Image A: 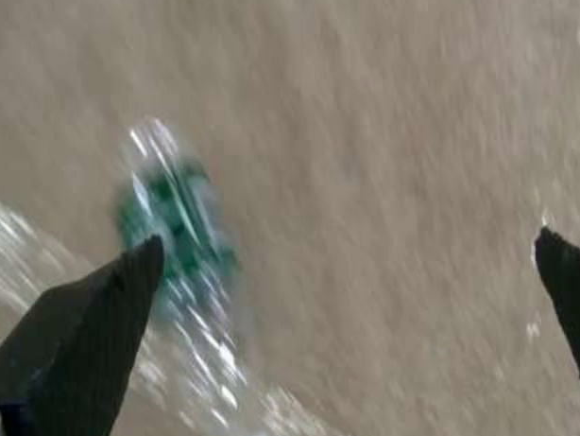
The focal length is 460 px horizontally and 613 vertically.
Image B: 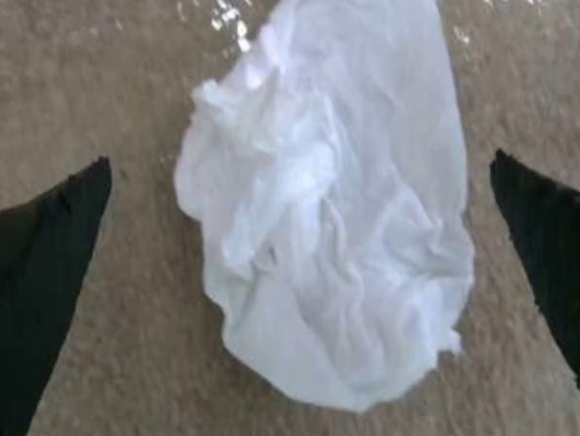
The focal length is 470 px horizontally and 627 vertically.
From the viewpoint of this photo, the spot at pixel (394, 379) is one hundred twenty-seven millimetres away.
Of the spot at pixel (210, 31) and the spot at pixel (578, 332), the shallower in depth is the spot at pixel (578, 332).
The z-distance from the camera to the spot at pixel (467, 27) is one hundred sixty-five millimetres.
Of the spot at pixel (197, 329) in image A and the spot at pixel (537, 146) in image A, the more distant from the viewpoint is the spot at pixel (537, 146) in image A.
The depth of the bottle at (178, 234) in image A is two hundred sixty-six millimetres.
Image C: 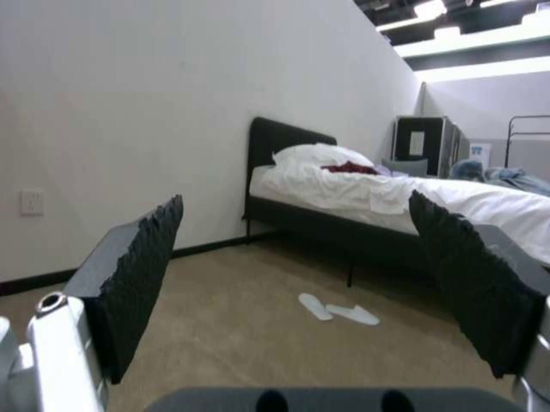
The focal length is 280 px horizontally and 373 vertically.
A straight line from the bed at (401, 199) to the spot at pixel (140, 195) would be one thousand four hundred ninety-seven millimetres long.
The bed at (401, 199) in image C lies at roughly one thousand five hundred millimetres from the camera.
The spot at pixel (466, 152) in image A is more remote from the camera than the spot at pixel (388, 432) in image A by sixty-two millimetres.
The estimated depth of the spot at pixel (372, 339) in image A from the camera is two hundred ninety-seven millimetres.
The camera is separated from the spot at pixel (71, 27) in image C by one thousand three hundred twenty-three millimetres.
